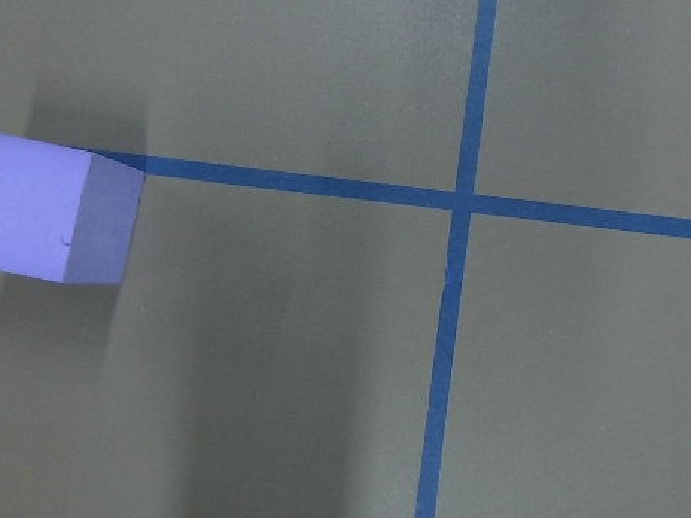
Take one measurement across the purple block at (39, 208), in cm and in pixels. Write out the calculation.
Actual span ~ 6.0 cm
Endpoints: (25, 275), (53, 144)
Span in pixels = sqrt((53 - 25)**2 + (275 - 144)**2) = 134 px
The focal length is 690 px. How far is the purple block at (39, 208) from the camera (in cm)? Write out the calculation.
Distance = focal length * actual span / span in pixels = 690 * 6.0 / 134 = 30.9 cm
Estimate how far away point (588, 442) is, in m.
0.355
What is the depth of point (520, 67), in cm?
37.3
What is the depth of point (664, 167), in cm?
36.8
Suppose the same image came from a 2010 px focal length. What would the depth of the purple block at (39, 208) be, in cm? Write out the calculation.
Distance = focal length * actual span / span in pixels = 2010 * 6.0 / 134 = 90.0 cm
